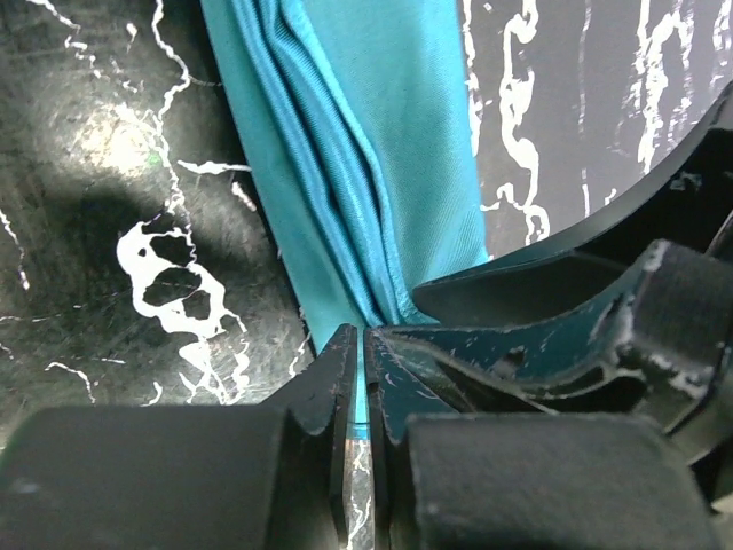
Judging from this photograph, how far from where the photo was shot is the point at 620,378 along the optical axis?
6.2 centimetres

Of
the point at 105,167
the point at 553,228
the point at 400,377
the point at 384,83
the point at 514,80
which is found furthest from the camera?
the point at 553,228

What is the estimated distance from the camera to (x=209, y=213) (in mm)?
137

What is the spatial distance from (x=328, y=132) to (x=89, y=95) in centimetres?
6.2

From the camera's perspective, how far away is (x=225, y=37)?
0.120 meters

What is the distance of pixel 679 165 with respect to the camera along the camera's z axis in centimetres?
8.9

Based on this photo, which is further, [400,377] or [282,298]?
[282,298]

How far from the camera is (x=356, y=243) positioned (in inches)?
6.01

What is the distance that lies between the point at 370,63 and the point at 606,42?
0.169m

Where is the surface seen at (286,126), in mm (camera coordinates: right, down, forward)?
(-24, -44, 129)

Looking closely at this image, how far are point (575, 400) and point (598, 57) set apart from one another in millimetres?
231

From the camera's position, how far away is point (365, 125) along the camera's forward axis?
0.474 feet

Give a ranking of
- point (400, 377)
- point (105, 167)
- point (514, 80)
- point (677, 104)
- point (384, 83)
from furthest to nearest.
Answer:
1. point (677, 104)
2. point (514, 80)
3. point (384, 83)
4. point (105, 167)
5. point (400, 377)

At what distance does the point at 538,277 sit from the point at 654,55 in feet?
0.762

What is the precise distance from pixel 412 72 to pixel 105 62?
90mm

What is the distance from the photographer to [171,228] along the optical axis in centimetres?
13.2

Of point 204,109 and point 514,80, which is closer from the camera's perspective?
point 204,109

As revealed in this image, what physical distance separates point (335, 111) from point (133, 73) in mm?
54

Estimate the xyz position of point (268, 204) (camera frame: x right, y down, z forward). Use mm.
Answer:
(-32, -24, 142)

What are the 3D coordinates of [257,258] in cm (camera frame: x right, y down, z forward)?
(-3.8, -0.7, 15.1)

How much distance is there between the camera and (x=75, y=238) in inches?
4.66

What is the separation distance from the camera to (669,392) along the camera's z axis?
0.189ft

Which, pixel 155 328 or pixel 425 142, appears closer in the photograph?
pixel 155 328
